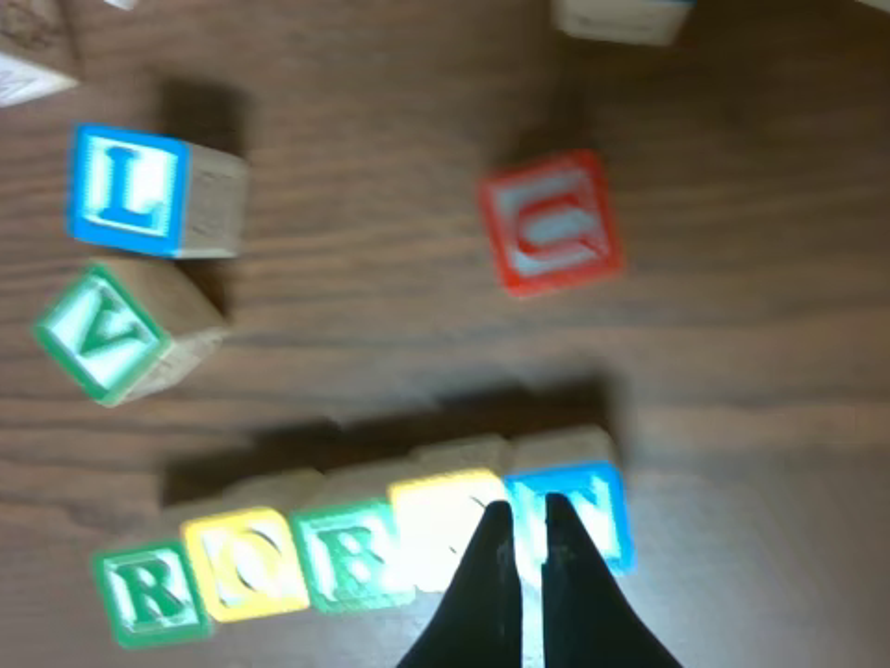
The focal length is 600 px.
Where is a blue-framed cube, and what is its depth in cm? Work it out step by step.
Position in the image: (158, 188)
Opposite edges: (146, 252), (165, 139)
Apparent span = sqrt((165 - 146)**2 + (252 - 139)**2) = 115 px
Actual span ~ 3.0 cm
Distance = focal length * actual span / apparent span = 600 * 3.0 / 115 = 15.7 cm
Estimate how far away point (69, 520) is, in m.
0.20
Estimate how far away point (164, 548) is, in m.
0.17
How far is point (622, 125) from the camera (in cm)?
17.2
